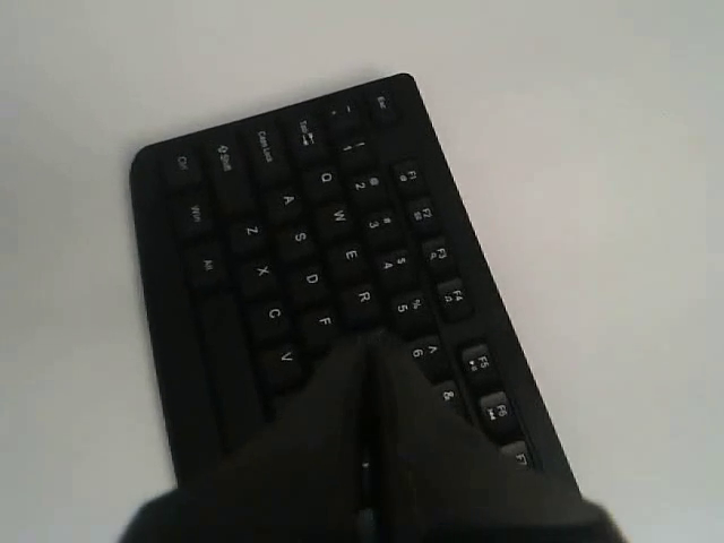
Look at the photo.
* **L/R of the keyboard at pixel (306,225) w.r.t. gripper:** left
* **the keyboard depth along approach from the fingertips:** 12.9 centimeters
